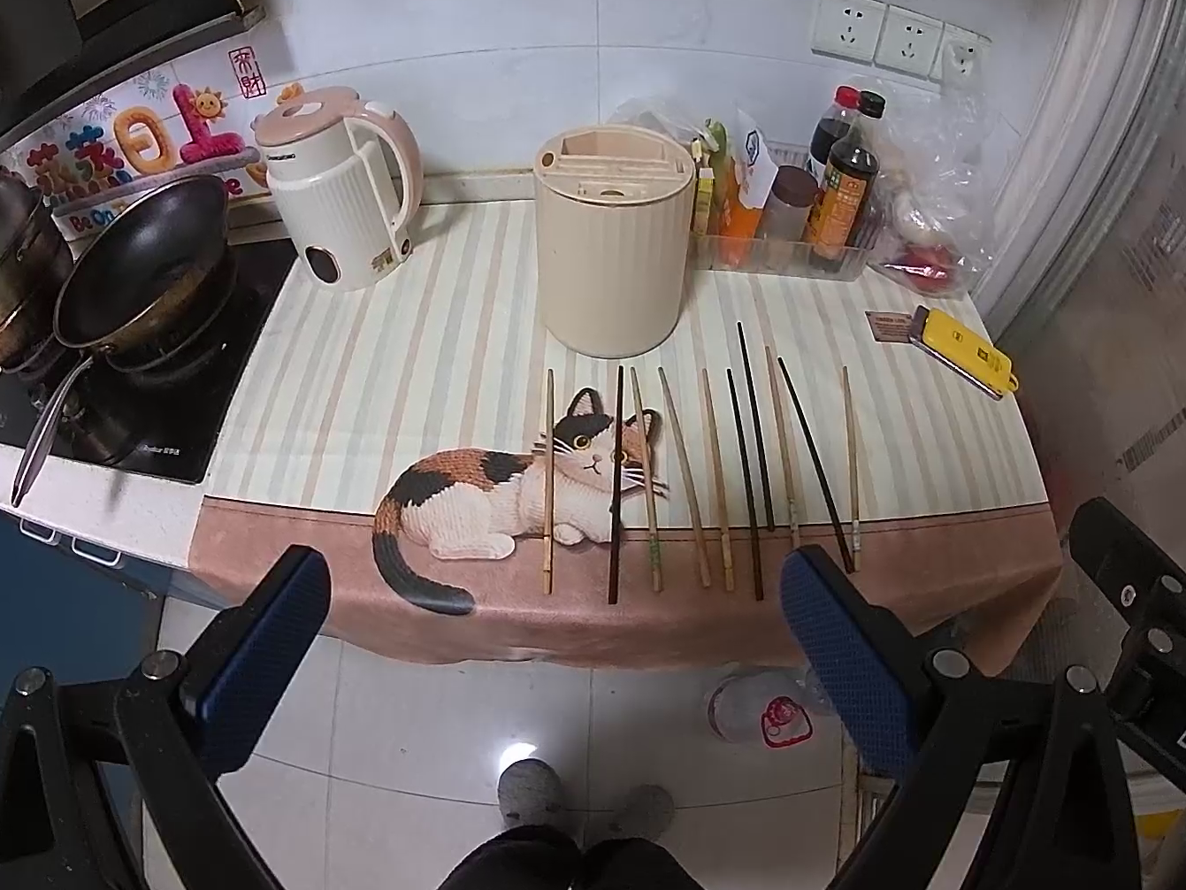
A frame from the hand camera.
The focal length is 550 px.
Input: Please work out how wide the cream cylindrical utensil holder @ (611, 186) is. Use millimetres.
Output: 140 millimetres
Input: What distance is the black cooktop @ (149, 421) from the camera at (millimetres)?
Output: 564 millimetres
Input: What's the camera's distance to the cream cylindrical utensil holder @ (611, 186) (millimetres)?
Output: 435 millimetres
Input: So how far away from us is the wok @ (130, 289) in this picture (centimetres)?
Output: 61 centimetres
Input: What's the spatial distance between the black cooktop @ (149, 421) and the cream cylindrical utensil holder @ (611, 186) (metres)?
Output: 0.63 metres
